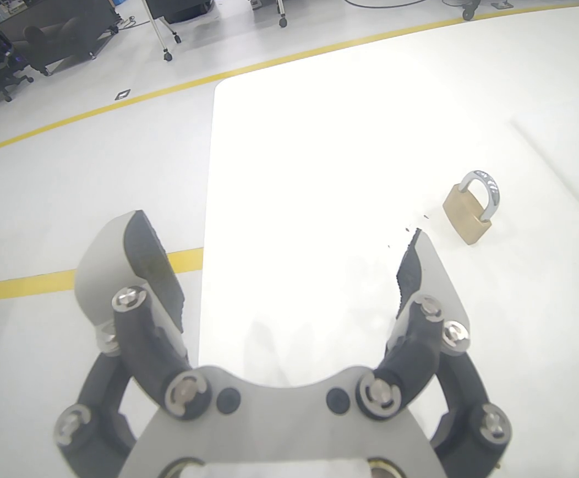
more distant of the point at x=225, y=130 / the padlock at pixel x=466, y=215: The point at x=225, y=130
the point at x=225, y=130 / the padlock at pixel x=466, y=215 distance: 31.1cm
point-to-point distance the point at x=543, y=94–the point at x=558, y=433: 35.7cm
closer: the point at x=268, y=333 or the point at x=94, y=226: The point at x=268, y=333
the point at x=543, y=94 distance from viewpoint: 28.9cm
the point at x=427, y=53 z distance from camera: 36.8cm
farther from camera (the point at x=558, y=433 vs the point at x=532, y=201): The point at x=532, y=201
